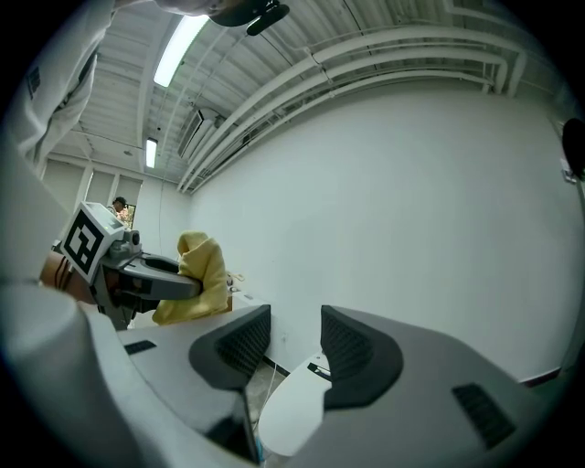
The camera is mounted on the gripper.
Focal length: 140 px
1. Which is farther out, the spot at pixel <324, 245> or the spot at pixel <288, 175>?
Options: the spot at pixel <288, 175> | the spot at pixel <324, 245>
the spot at pixel <288, 175>
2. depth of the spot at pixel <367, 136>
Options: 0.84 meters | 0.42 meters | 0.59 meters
0.84 meters
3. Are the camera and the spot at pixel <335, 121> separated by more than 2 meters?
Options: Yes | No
No
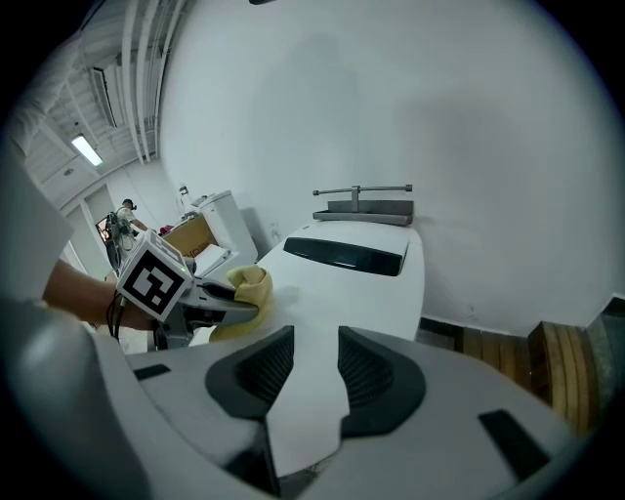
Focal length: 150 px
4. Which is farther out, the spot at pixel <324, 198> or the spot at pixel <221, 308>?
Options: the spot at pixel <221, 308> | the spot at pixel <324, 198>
the spot at pixel <324, 198>
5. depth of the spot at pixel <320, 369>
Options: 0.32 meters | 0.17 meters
0.17 meters
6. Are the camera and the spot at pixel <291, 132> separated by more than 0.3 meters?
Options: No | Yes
Yes
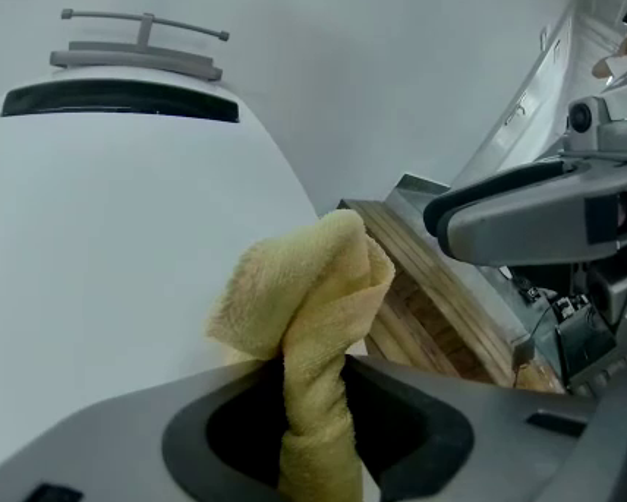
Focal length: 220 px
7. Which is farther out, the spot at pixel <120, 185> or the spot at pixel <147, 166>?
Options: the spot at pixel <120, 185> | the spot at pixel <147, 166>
the spot at pixel <147, 166>
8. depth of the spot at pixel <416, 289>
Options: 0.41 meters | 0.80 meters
0.80 meters
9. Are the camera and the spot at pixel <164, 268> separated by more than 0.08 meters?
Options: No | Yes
Yes
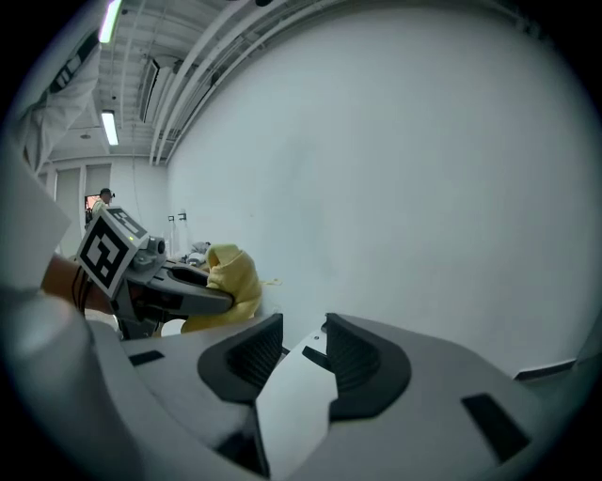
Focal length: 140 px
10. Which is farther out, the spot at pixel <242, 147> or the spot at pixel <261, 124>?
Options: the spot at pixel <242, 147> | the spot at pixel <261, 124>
the spot at pixel <242, 147>
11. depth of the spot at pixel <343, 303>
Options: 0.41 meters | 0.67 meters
0.67 meters
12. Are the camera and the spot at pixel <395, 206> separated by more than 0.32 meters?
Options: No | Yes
Yes
